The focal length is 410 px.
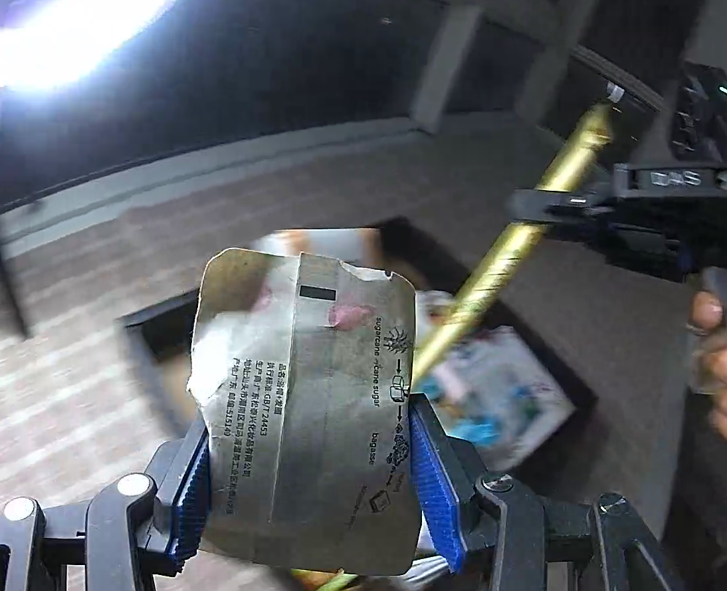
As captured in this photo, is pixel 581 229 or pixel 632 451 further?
pixel 632 451

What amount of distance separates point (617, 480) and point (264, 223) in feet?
1.697

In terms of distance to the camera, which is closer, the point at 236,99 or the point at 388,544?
the point at 388,544

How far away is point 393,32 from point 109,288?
2.018 ft

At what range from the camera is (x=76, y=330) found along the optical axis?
0.973 ft

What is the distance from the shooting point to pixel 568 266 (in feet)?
2.103

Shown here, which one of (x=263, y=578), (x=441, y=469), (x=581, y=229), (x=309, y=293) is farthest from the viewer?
(x=263, y=578)

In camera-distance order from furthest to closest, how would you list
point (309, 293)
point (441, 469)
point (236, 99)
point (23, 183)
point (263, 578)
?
point (236, 99), point (23, 183), point (263, 578), point (309, 293), point (441, 469)

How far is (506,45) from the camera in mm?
900

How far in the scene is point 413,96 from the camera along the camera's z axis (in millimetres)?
790

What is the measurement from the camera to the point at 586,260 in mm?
686

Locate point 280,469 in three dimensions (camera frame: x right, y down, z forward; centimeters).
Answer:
(-1.9, 4.2, 9.2)

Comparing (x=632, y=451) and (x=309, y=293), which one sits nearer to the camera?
(x=309, y=293)

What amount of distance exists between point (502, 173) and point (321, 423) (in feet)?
2.803

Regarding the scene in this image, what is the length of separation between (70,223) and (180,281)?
0.169m

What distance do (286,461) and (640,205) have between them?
0.537 ft

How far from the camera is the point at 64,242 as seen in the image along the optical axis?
0.354 meters

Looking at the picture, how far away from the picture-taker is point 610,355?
51.0 cm

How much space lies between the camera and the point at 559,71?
1093 mm

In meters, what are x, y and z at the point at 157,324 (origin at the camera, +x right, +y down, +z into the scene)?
(-0.164, 0.023, 0.297)

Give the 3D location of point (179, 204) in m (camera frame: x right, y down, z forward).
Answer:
(-0.221, -0.111, 0.450)

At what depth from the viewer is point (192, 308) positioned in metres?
0.317

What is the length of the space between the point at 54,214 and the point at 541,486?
1.944 ft
